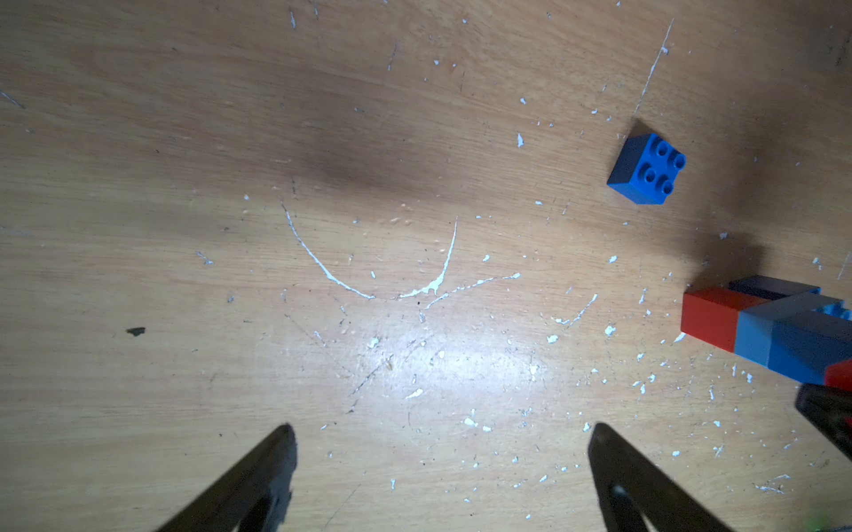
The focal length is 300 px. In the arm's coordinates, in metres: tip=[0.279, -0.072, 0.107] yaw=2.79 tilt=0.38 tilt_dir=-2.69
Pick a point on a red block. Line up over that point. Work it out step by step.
Red block: pixel (714, 305)
Where the gripper would land: (389, 318)
Error right in the image ≈ 0.244 m
Error up in the image ≈ -0.004 m
Image right, in the arm's axes = (cos(yaw), sin(yaw)) = (cos(2.79), sin(2.79)) = (-0.939, 0.344)
Image up, in the arm's axes = (-sin(yaw), cos(yaw)) = (-0.344, -0.939)
Move = error right × image right + error up × image up = 0.244 × (-0.939, 0.344) + (-0.004) × (-0.344, -0.939) = (-0.228, 0.088) m
Target = tip + move = (0.279, -0.072) + (-0.228, 0.088) = (0.051, 0.016) m
Length of the move = √((-0.228)² + 0.088²) = 0.244 m
Lined up already (within 0.02 m)? 0.244 ≥ 0.02, so no
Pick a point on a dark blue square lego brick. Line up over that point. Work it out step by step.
Dark blue square lego brick: pixel (649, 165)
Where the gripper would land: (389, 318)
Error right in the image ≈ 0.163 m
Error up in the image ≈ 0.090 m
Image right, in the arm's axes = (cos(yaw), sin(yaw)) = (cos(2.79), sin(2.79)) = (-0.939, 0.344)
Image up, in the arm's axes = (-sin(yaw), cos(yaw)) = (-0.344, -0.939)
Move = error right × image right + error up × image up = 0.163 × (-0.939, 0.344) + 0.090 × (-0.344, -0.939) = (-0.184, -0.028) m
Target = tip + move = (0.279, -0.072) + (-0.184, -0.028) = (0.095, -0.100) m
Length of the move = √((-0.184)² + (-0.028)²) = 0.186 m
Lined up already (within 0.02 m)? 0.186 ≥ 0.02, so no
